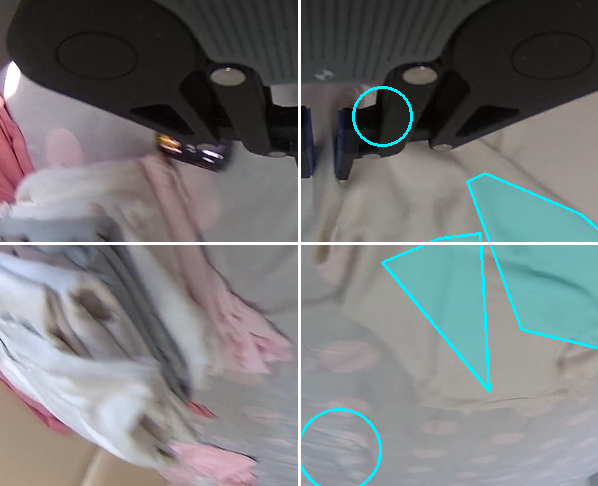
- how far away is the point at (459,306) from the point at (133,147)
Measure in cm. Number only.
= 36.2
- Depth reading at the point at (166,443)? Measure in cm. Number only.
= 26.0
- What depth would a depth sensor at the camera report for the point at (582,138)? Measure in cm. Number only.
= 17.7
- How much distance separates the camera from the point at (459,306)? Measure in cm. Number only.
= 30.2
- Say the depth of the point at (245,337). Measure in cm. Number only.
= 38.7
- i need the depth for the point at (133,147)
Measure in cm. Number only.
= 27.9
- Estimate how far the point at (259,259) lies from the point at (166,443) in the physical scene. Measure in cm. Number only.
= 21.3
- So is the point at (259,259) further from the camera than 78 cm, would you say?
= No.
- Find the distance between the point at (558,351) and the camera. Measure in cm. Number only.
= 30.9
